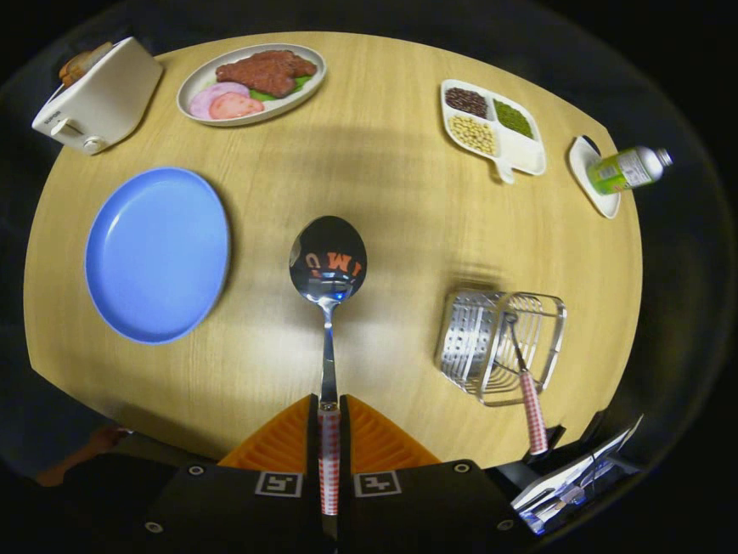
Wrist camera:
Pixel 558,254 closer than 5 in to the lens? Answer in JSON.
Answer:
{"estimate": false}
For this image, determine the depth of the round blue plastic plate located at 158,254. Report lengths in inches. Answer in JSON.
Answer:
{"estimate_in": 9.1}
How much distance separates the camera from the checked-handled fork located at 526,387 in inches? Answer in JSON.
Answer:
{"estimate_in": 5.8}
distance from the round blue plastic plate located at 158,254 to the checked-handled fork located at 526,387 in inches? Answer in JSON.
Answer:
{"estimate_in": 13.8}
Along the viewing direction, how far away is pixel 115,319 in inches? Answer in JSON.
Answer:
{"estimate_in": 8.2}
Distance of the table located at 374,183 from the lens in inches? Answer in JSON.
Answer:
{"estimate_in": 10.4}
